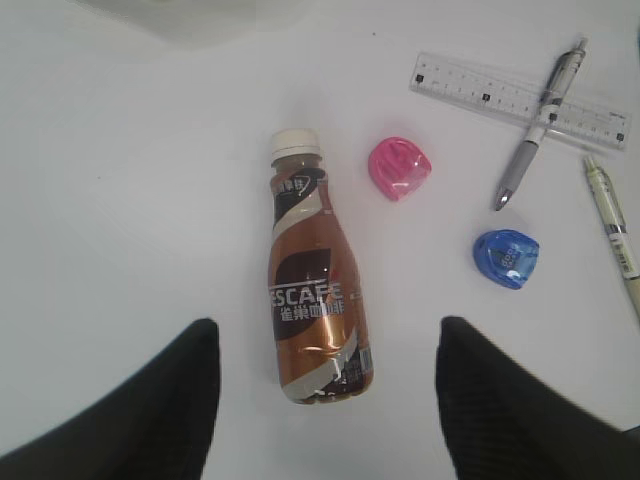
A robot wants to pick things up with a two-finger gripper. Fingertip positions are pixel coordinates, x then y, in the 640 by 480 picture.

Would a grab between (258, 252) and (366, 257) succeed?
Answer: Yes

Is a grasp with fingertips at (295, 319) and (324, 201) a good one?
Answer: No

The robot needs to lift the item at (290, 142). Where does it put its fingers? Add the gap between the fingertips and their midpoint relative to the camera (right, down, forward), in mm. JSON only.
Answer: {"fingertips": [[249, 267], [369, 252]], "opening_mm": 77, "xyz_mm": [-6, 23, 313]}

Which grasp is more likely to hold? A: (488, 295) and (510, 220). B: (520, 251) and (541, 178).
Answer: A

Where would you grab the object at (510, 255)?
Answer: [[497, 216], [504, 304]]

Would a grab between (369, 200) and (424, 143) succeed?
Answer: Yes

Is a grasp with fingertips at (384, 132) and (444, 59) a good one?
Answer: No

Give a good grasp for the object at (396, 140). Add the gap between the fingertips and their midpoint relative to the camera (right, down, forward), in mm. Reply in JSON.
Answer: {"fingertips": [[368, 133], [421, 203]], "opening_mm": 63, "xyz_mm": [53, -39, 349]}

